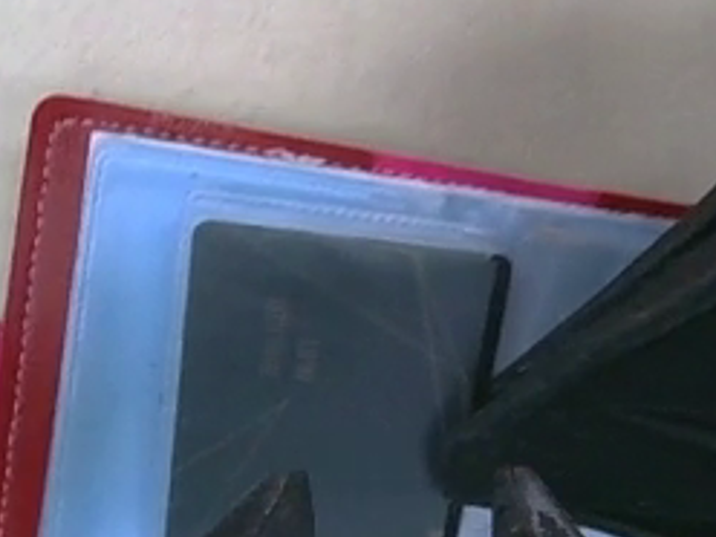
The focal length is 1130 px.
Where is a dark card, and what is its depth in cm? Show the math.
Location: (336, 350)
Edge pixels: (178, 427), (430, 457)
Size in the image = sqrt((430 - 178)^2 + (457 - 427)^2) = 254 px
Real size ≈ 4.5 cm
Distance = focal length * real size / size in the image = 1130 * 4.5 / 254 = 20.0 cm
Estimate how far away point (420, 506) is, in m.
0.208
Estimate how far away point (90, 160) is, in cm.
18.6
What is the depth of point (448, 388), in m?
0.202
